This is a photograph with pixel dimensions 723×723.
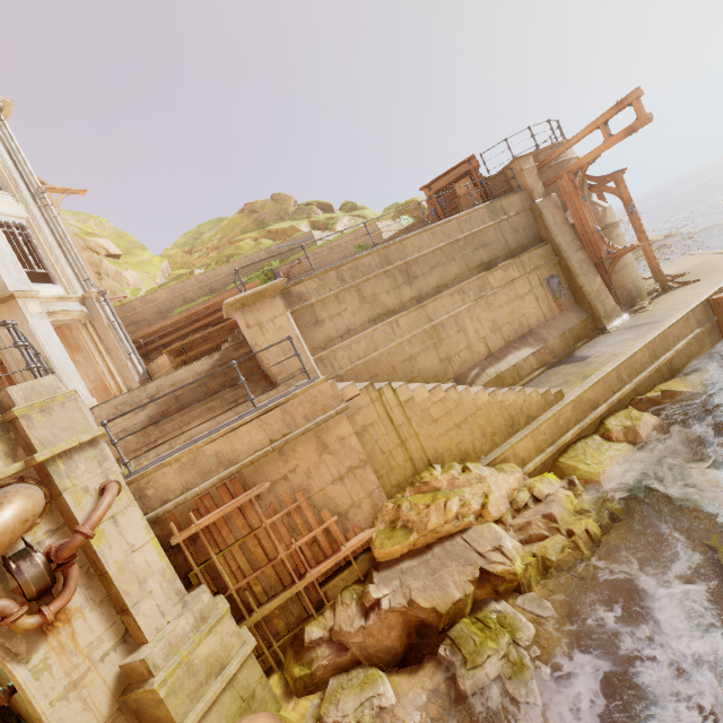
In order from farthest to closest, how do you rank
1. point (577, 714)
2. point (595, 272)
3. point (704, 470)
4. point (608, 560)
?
1. point (595, 272)
2. point (704, 470)
3. point (608, 560)
4. point (577, 714)

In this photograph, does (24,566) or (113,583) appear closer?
(24,566)

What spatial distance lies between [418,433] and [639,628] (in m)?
4.44

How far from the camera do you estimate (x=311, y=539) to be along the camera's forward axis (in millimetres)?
6746

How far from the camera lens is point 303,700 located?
228 inches

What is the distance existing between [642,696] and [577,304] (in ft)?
38.5

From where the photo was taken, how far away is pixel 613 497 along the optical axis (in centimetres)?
780

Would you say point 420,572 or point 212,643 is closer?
point 212,643

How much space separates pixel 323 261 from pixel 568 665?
1634 cm

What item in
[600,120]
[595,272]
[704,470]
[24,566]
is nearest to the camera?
[24,566]

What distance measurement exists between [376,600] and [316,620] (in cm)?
119

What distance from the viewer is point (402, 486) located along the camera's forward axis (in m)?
7.56

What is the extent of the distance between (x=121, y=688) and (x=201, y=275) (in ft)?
54.6

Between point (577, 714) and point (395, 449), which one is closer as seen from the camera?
point (577, 714)

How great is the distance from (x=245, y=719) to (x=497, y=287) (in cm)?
1209

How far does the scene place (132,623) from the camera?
500cm

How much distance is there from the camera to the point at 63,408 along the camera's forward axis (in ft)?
16.9

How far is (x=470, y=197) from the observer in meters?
13.6

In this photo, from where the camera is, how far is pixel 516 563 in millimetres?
6422

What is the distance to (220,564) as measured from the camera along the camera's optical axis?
20.2ft

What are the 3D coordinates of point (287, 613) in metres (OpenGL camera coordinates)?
(-1.33, -4.53, -6.49)

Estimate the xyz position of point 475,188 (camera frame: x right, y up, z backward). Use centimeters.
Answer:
(421, 643, -1340)

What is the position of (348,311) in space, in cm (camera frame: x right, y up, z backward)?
(-38, 146, -1052)
